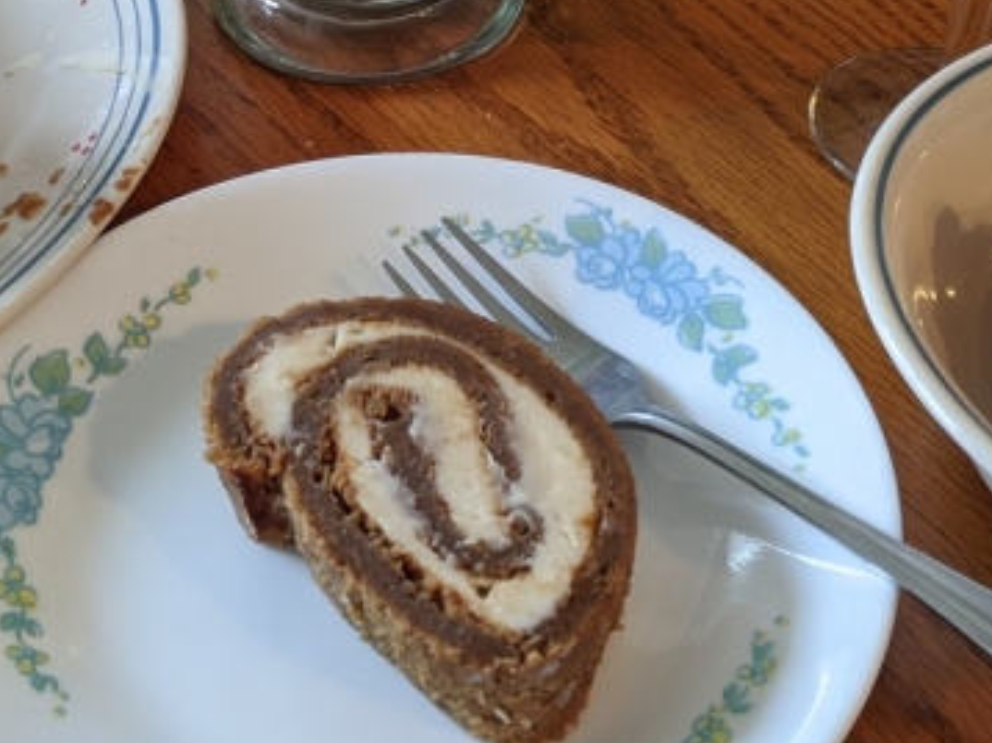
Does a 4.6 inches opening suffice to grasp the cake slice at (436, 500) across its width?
Yes.

